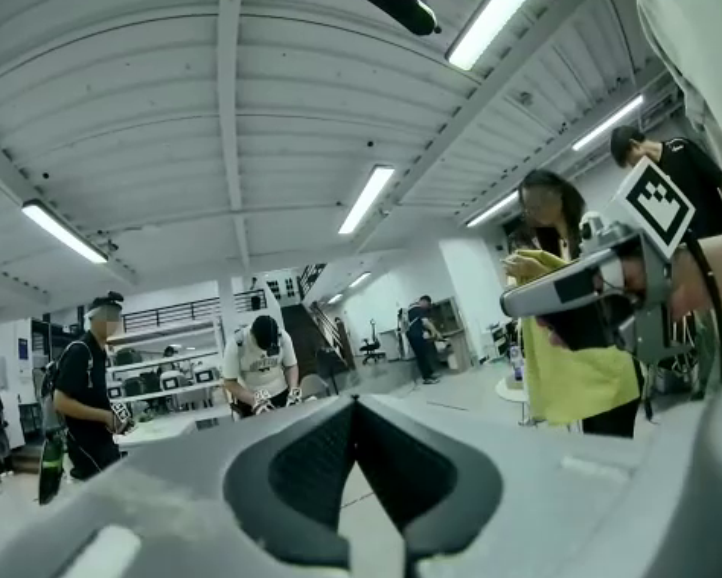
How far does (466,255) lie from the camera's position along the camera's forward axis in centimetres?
396.4

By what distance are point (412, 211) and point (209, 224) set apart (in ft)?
9.439

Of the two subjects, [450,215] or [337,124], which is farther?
[450,215]

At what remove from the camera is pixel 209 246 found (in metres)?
2.784

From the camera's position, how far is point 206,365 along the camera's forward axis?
8.329ft

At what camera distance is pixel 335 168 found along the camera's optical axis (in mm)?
2183

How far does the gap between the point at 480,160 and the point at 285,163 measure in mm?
2452

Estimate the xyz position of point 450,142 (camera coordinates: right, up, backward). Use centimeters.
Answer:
(88.9, 142.0, -194.8)

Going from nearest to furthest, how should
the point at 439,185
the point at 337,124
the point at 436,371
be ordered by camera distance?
the point at 337,124, the point at 439,185, the point at 436,371

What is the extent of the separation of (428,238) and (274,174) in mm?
2832

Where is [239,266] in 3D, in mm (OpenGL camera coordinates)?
(-1911, 354, -3337)

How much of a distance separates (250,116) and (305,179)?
0.905m

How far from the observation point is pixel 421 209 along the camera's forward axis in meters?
3.503

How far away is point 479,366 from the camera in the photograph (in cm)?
327.6

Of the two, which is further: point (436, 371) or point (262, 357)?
point (436, 371)

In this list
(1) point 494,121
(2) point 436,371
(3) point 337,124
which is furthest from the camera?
(2) point 436,371

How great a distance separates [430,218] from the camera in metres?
3.898

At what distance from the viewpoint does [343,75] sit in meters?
1.248

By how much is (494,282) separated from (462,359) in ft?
5.410

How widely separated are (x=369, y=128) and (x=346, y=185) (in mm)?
778

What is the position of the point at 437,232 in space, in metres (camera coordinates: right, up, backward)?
(1.337, 0.967, -3.827)

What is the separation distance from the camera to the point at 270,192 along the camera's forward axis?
7.307 ft

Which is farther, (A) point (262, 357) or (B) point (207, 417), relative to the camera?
(B) point (207, 417)
